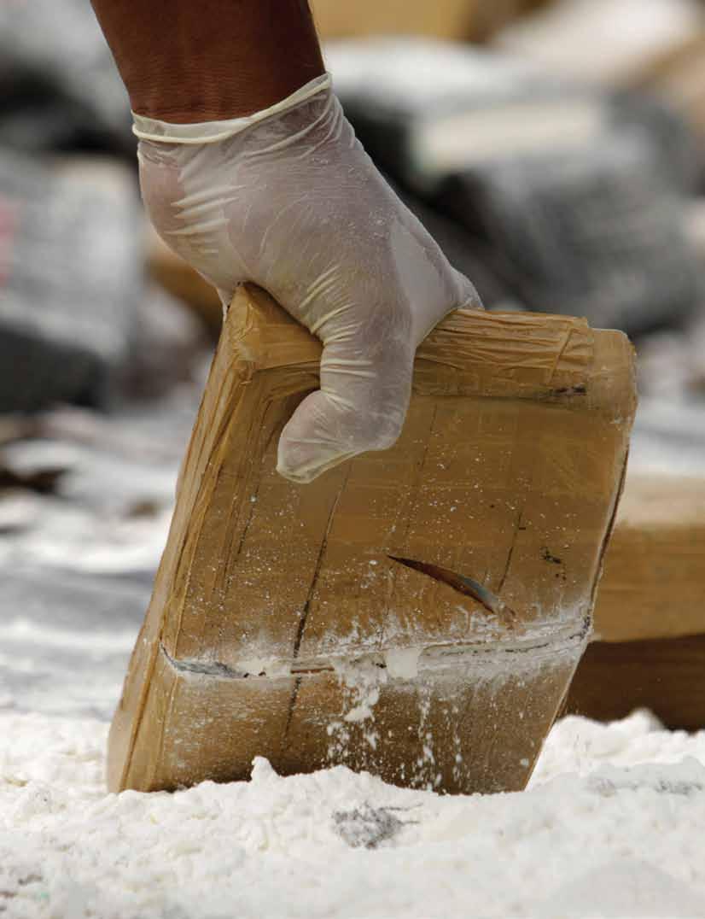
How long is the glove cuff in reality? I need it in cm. 6.9 cm
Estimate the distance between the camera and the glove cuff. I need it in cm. 64.0 cm
